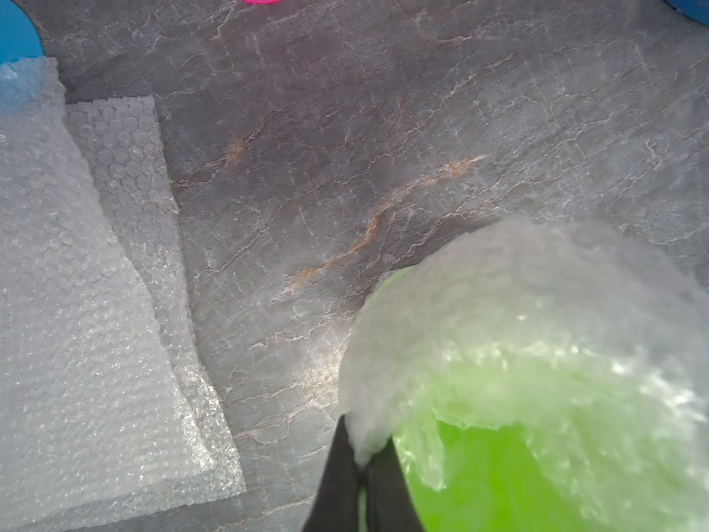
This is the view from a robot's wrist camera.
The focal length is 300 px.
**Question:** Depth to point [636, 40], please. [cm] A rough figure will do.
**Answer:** 22 cm

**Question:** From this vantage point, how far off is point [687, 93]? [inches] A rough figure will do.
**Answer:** 9 in

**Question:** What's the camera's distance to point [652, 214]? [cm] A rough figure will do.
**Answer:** 24 cm

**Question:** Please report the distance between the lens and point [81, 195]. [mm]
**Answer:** 215 mm

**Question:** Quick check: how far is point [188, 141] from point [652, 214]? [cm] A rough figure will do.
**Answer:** 36 cm

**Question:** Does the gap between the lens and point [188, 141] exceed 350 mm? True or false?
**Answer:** False

